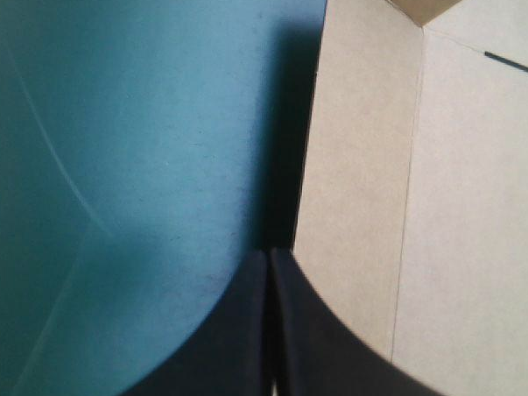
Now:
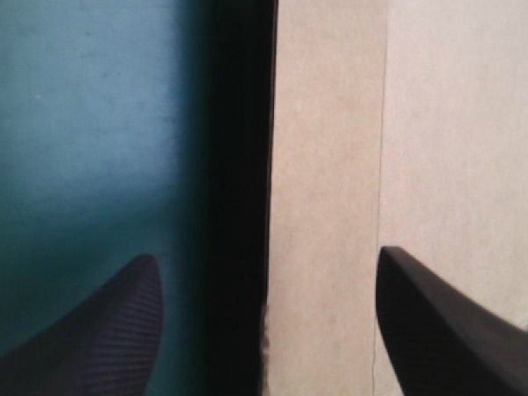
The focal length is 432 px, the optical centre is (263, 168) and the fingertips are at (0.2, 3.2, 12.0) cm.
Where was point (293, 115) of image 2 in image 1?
[317, 192]
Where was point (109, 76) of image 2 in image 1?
[208, 157]
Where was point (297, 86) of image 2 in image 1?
[321, 174]
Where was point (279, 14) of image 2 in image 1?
[310, 128]
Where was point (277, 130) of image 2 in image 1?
[303, 198]
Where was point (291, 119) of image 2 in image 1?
[315, 194]
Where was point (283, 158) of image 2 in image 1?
[306, 218]
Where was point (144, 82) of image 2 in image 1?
[227, 164]
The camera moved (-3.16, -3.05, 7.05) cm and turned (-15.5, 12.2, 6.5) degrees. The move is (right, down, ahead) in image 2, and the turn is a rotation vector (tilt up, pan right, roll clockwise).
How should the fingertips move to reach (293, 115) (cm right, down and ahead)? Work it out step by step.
In image 1: (317, 192)
Lens distortion: small
Without the rotation = (317, 192) rotated by (15.5, -12.2, -6.5) degrees = (220, 72)
Parallax in x = 220 − 293 = -73 px
Pixels from centre = 220 − 263 = -43 px
Depth = (focal length × move right − pixels from centre × move ahead) / parallax = (432 × (-3.16) − (-43) × 7.05) / (-73) = (-1365.12 − (-303.15)) / (-73) = -1061.97 / (-73) = 14.5 cm
Right of the camera = (x − centre x) × depth / focal length = (293 − 263) × 14.5 / 432 = 1.0 cm
Down from the camera = (y − centre y) × depth / focal length = (115 − 168) × 14.5 / 432 = -1.8 cm
Offset = (right, down, depth) − fingertips = (1.0, -1.8, 14.5) − (0.2, 3.2, 12.0) = (0.8, -5.0, 2.5) cm
Between the fingers? no
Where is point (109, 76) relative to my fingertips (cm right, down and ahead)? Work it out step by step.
In image 1: (208, 157)
Lens distortion: small
Without the rotation = (208, 157) rotated by (15.5, -12.2, -6.5) degrees = (97, 45)
Parallax in y = 45 − 76 = -31 px
Pixels from centre = 45 − 168 = -123 px
Depth = (focal length × move down − pixels from centre × move ahead) / parallax = (432 × (-3.05) − (-123) × 7.05) / (-31) = (-1317.6 − (-867.15)) / (-31) = -450.45 / (-31) = 14.5 cm
Right of the camera = (x − centre x) × depth / focal length = (109 − 263) × 14.5 / 432 = -5.2 cm
Down from the camera = (y − centre y) × depth / focal length = (76 − 168) × 14.5 / 432 = -3.1 cm
Offset = (right, down, depth) − fingertips = (-5.2, -3.1, 14.5) − (0.2, 3.2, 12.0) = (-5.4, -6.3, 2.5) cm
Between the fingers? no
